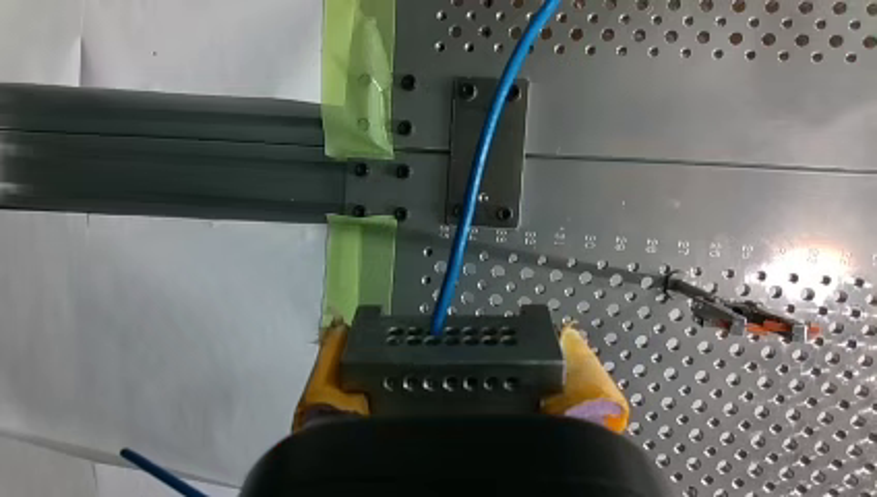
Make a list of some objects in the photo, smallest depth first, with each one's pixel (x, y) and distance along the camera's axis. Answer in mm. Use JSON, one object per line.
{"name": "black metal plate", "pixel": [501, 181], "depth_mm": 423}
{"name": "green masking tape", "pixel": [358, 38], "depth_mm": 431}
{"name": "white paper sheet", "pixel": [251, 48], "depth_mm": 441}
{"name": "green masking tape", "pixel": [360, 251], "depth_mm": 444}
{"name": "white paper sheet", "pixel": [185, 344], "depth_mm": 471}

